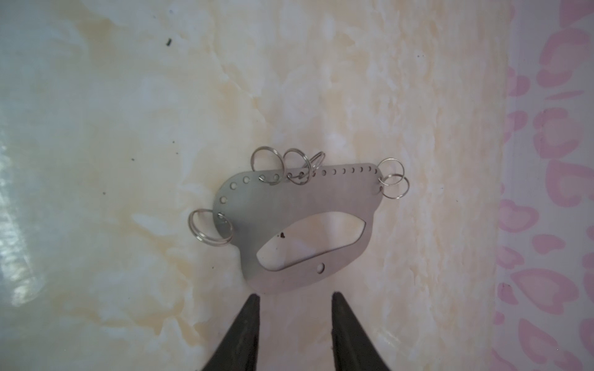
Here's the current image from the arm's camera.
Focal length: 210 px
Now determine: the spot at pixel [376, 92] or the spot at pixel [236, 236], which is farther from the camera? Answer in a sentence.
The more distant is the spot at pixel [376, 92].
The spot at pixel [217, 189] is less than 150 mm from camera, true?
Yep
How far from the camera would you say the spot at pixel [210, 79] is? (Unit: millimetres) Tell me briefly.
Roughly 115 mm from the viewpoint.
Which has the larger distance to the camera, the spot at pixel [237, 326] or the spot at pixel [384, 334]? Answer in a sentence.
The spot at pixel [384, 334] is the more distant one.
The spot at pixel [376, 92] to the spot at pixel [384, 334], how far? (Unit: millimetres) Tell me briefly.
About 227 mm apart.
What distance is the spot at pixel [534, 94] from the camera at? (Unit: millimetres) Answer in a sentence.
The depth is 348 mm.
